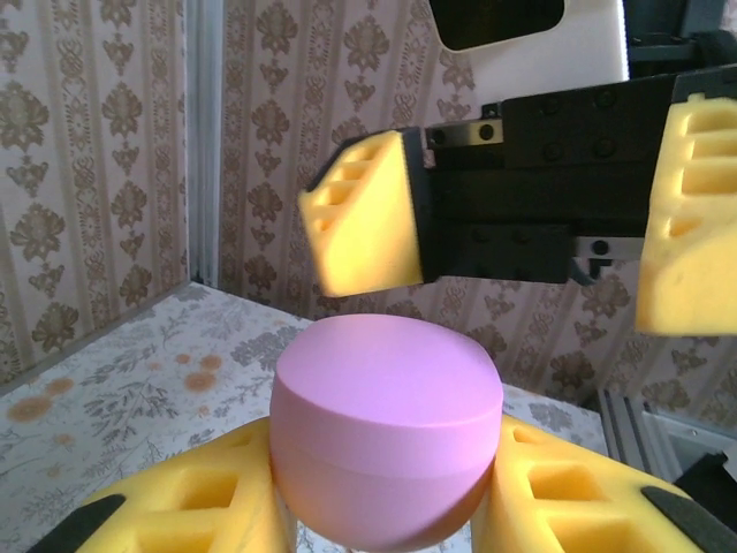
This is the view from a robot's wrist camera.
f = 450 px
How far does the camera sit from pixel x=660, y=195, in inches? approx. 3.5 in
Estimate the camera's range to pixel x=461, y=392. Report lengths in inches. approx. 2.8 in
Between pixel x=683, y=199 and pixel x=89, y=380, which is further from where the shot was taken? pixel x=89, y=380
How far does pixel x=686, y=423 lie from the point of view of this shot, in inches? approx. 26.3 in
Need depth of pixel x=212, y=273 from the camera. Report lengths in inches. approx. 33.8 in
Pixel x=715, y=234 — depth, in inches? approx. 3.0 in
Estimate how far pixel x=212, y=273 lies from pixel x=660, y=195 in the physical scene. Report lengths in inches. approx. 33.5 in
